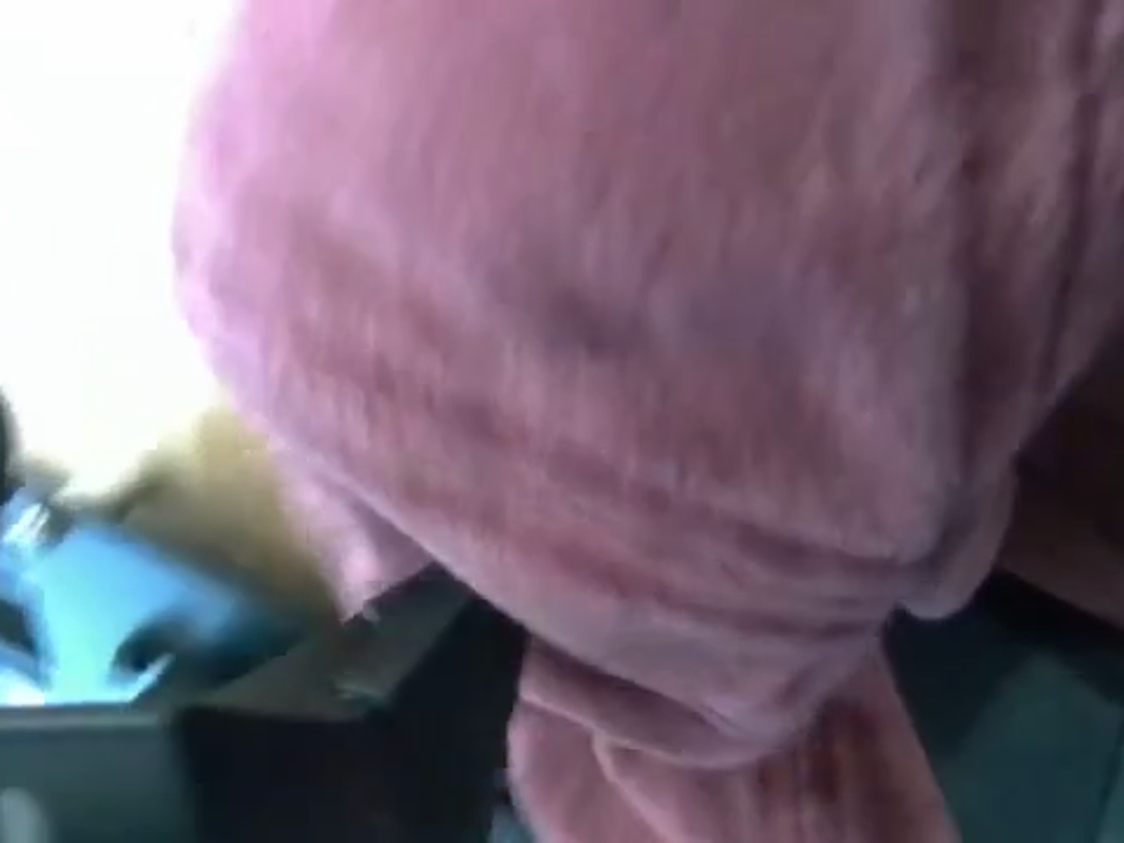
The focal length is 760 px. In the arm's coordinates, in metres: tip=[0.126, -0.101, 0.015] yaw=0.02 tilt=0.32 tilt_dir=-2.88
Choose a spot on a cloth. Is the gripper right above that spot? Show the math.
Cloth: pixel (668, 277)
Spot straight below the gripper: (719, 559)
Gap right in the image ≈ -0.001 m
Gap up in the image ≈ 0.046 m
Image right, in the arm's axes = (cos(yaw), sin(yaw)) = (cos(0.02), sin(0.02)) = (1.000, 0.020)
Image up, in the arm's axes = (-sin(yaw), cos(yaw)) = (-0.020, 1.000)
Move = gap right × image right + gap up × image up = -0.001 × (1.000, 0.020) + 0.046 × (-0.020, 1.000) = (-0.002, 0.046) m
New position = tip + move = (0.126, -0.101) + (-0.002, 0.046) = (0.124, -0.055) m
Distance to move = √((-0.002)² + 0.046²) = 0.046 m
Lined up (within 0.02 m)? 0.046 ≥ 0.02, so no
